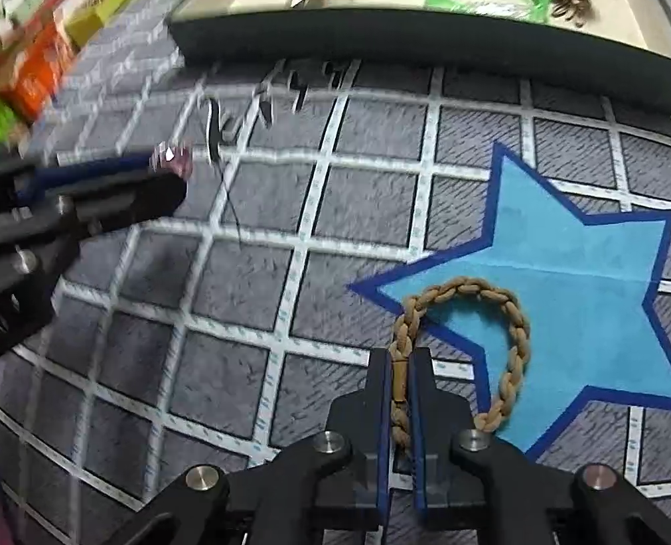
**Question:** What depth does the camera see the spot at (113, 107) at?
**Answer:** ~0.223 m

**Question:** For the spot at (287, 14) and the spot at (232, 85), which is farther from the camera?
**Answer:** the spot at (232, 85)

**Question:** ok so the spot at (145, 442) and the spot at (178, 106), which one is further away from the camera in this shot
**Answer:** the spot at (178, 106)

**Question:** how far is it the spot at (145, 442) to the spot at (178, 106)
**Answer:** ~0.172 m

